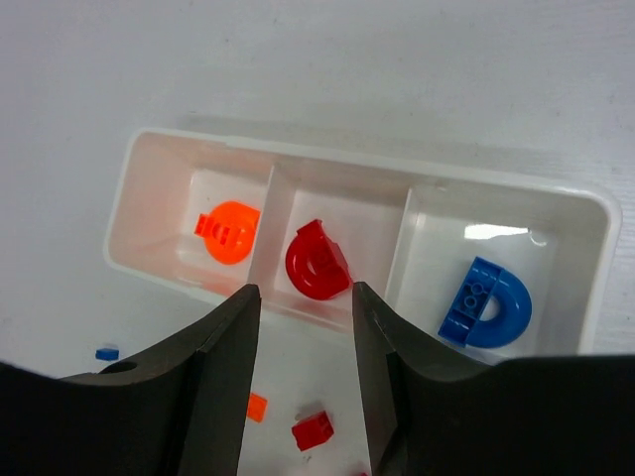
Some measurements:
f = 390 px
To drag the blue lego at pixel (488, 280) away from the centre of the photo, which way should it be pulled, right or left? right
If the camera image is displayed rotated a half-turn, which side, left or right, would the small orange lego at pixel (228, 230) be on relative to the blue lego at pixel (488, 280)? right
